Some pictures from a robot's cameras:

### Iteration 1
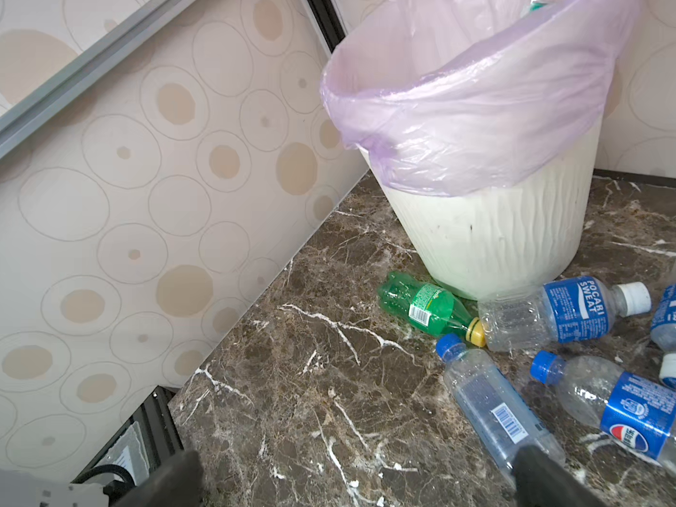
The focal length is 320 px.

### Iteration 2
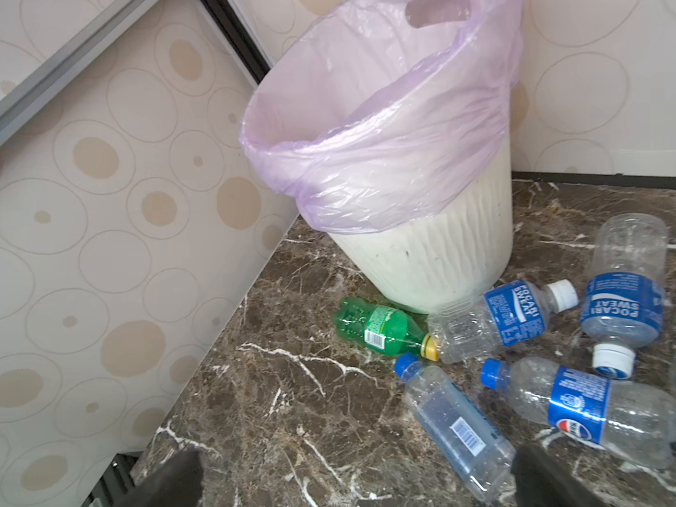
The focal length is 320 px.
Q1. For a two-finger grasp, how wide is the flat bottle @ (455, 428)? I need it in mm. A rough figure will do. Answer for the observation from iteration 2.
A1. 53

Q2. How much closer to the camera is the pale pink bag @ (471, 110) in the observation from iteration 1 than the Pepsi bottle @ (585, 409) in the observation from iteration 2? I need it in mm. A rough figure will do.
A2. 62

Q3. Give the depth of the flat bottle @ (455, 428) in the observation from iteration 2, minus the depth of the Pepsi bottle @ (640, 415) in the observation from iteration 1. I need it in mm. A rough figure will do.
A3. 61

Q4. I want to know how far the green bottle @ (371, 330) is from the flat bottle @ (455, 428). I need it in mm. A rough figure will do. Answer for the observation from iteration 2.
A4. 152

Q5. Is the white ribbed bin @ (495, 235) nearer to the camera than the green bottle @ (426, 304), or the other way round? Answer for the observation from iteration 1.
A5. white ribbed bin

